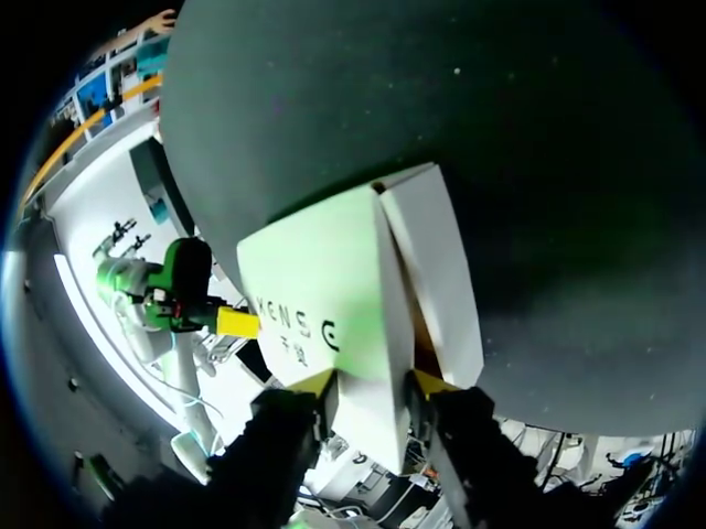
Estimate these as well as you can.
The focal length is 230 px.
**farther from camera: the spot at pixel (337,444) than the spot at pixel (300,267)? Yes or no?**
yes

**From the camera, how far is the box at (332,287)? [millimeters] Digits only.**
100

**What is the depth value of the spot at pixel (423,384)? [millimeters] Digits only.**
87

